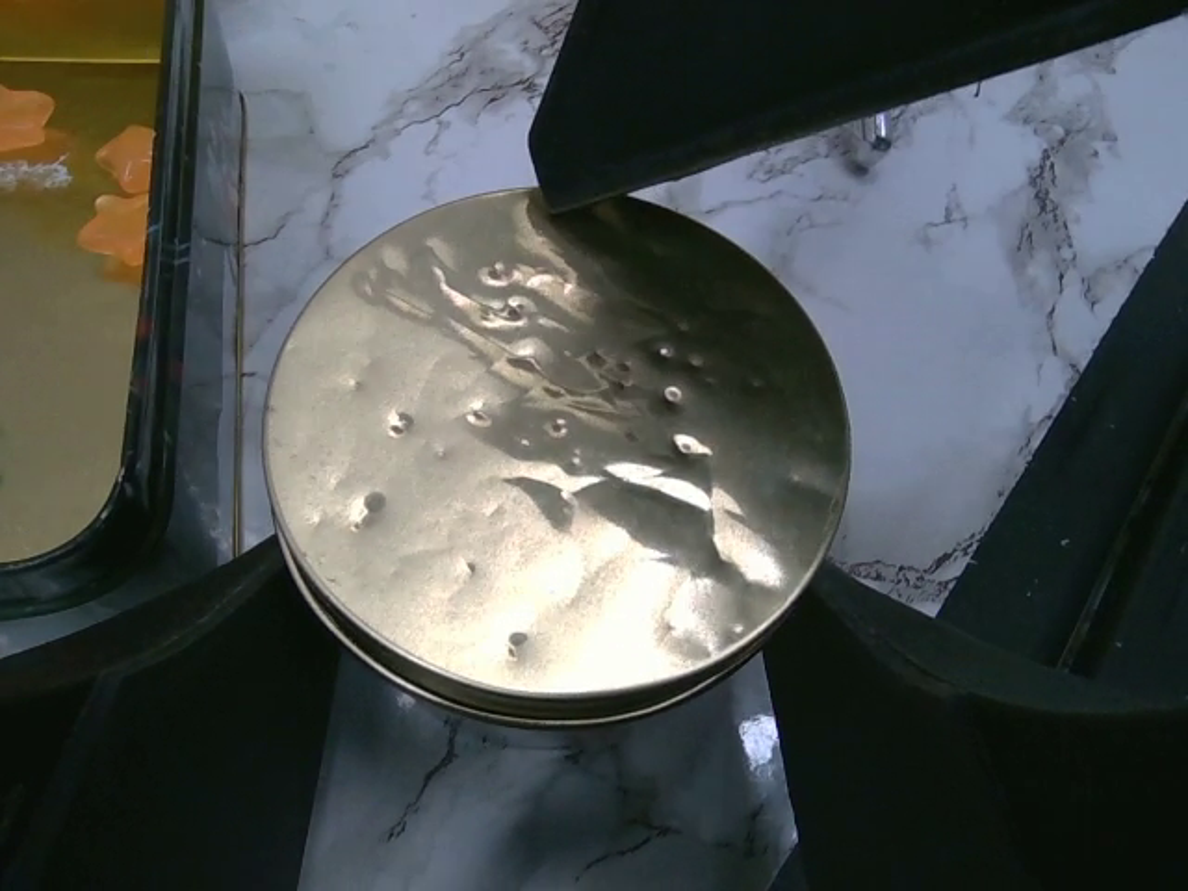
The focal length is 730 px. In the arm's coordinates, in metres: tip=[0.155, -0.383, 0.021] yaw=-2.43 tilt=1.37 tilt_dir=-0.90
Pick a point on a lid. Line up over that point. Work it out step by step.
Lid: pixel (559, 435)
Going straight down, the gripper lands at: (567, 546)
Gap right in the picture ≈ -0.008 m
Gap up in the picture ≈ -0.005 m, ignoring height (the point only appears above the landing spot because of the viewpoint)
Picture right, in the arm's axes = (cos(yaw), sin(yaw)) = (cos(-2.43), sin(-2.43)) = (-0.757, -0.653)
Picture up, in the arm's axes = (-sin(yaw), cos(yaw)) = (0.653, -0.757)
Move = gap right × picture right + gap up × picture up = -0.008 × (-0.757, -0.653) + (-0.005) × (0.653, -0.757) = (0.003, 0.009) m
Target = tip + move = (0.155, -0.383) + (0.003, 0.009) = (0.158, -0.374) m
Distance to move = √(0.003² + 0.009²) = 0.009 m
Lined up before moving (within 0.02 m)? 0.009 < 0.02, so yes
